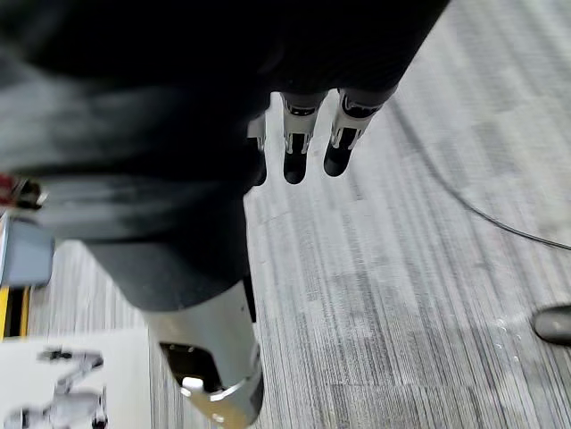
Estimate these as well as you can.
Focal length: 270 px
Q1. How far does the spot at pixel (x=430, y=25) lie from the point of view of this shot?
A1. ~65 mm.

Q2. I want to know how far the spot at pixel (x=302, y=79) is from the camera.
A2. ~62 mm.

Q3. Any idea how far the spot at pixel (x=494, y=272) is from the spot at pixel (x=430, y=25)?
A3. ~594 mm.

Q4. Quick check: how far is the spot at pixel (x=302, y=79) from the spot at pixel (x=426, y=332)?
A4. ~607 mm.

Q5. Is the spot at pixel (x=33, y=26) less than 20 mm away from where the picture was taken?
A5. No.

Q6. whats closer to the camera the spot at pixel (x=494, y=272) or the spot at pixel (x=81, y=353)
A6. The spot at pixel (x=494, y=272).

